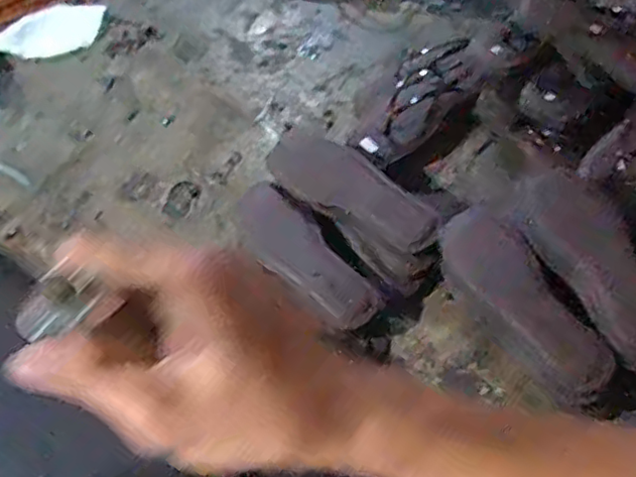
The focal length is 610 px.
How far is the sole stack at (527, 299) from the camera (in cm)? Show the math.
Endpoints: (452, 217), (594, 398)
Actual size ≈ 25.4 cm
Size in the image = √((594 - 452)² + (398 - 217)²) = 230 px
Depth = focal length × actual size / size in the image = 610 × 25.4 / 230 = 67.4 cm
